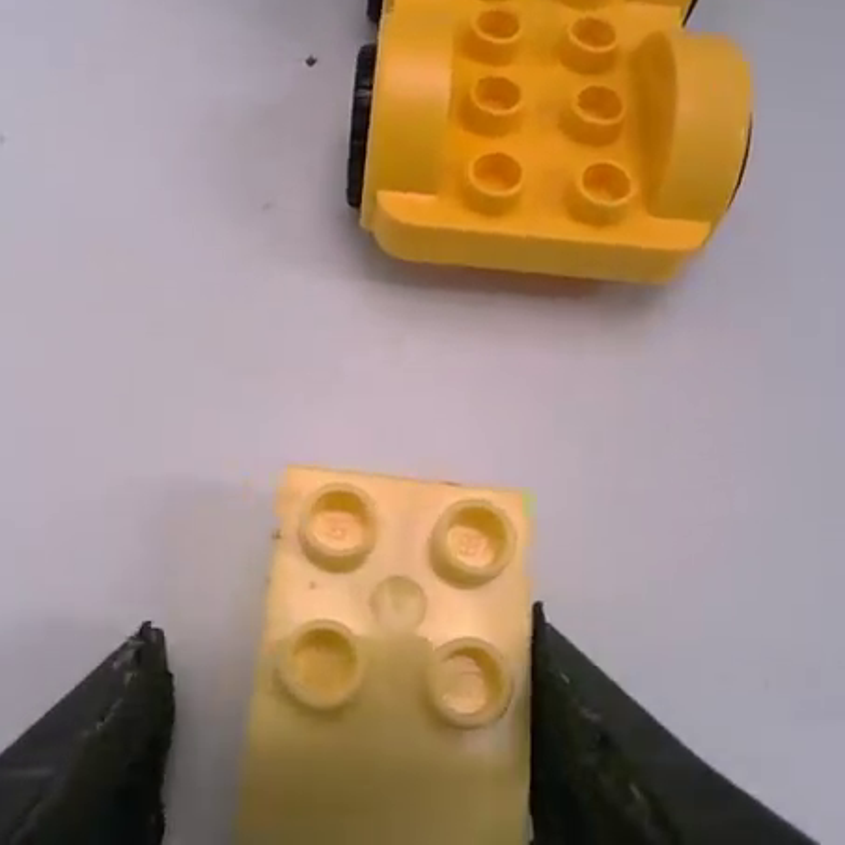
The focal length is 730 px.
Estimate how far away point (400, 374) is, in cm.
12.2
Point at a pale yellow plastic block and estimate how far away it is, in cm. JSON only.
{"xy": [390, 704], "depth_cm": 8.2}
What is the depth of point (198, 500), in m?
0.112
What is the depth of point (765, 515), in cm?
11.3
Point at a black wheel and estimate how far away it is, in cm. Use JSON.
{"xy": [364, 62], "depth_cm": 11.5}
